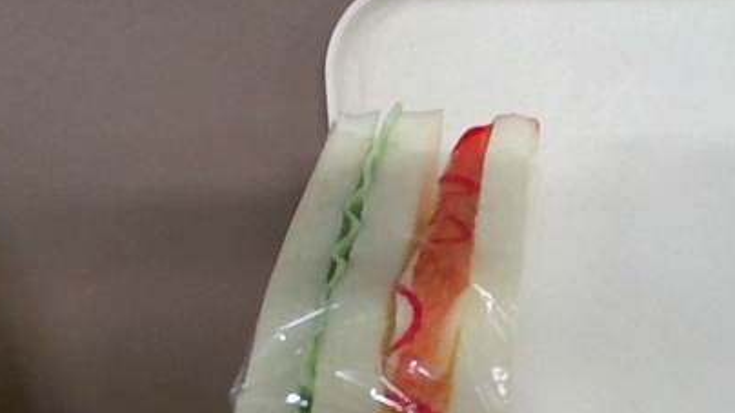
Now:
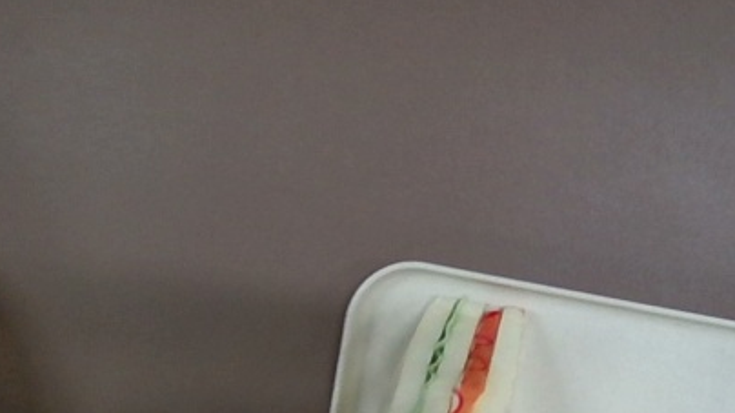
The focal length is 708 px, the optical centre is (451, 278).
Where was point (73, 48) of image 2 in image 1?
out of view
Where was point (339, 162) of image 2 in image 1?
out of view
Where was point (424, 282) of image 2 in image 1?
[419, 10]
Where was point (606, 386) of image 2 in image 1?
[688, 97]
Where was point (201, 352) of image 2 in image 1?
[154, 168]
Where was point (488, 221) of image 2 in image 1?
out of view
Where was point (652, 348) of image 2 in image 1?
out of view
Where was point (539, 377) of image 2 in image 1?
[596, 104]
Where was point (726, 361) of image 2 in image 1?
out of view
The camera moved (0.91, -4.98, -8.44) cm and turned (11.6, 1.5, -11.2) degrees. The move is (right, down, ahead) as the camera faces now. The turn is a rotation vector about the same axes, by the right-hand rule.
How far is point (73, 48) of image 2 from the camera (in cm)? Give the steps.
In image 1: out of view, so can't triangulate
Depth ≈ 37.7 cm
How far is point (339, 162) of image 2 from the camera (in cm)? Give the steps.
In image 1: out of view, so can't triangulate
Depth ≈ 36.6 cm
